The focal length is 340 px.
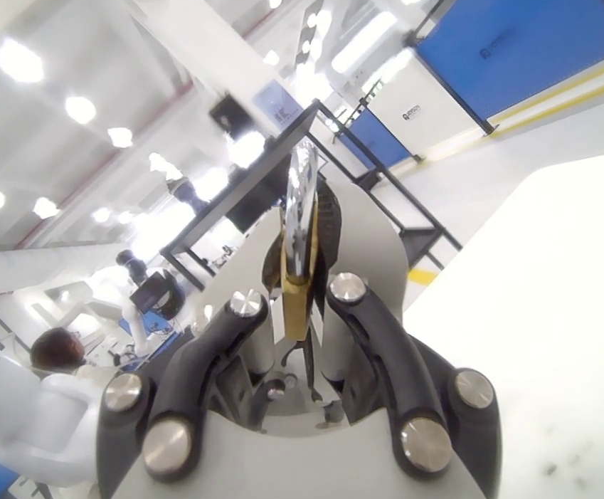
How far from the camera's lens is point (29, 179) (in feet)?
15.58

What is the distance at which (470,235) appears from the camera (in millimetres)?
2167

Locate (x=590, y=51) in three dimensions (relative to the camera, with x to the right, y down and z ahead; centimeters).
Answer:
(186.1, -125.8, 194.2)

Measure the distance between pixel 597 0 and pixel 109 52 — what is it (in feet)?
15.88

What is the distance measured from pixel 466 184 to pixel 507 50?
1.07 m

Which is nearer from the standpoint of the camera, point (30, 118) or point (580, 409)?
point (580, 409)

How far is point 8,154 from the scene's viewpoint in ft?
13.53

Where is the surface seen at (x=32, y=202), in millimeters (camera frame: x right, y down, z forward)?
(-4158, -710, 5167)

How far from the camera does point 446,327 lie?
0.50 metres

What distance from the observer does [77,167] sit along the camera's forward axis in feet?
17.36

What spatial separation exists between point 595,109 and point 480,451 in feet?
8.55

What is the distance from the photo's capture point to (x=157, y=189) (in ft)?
21.78

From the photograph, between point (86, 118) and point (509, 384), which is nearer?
point (509, 384)

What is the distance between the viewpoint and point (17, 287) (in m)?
5.50

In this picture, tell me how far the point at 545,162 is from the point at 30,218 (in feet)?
22.27

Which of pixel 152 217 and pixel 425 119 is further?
pixel 152 217

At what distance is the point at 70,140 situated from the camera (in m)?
4.75
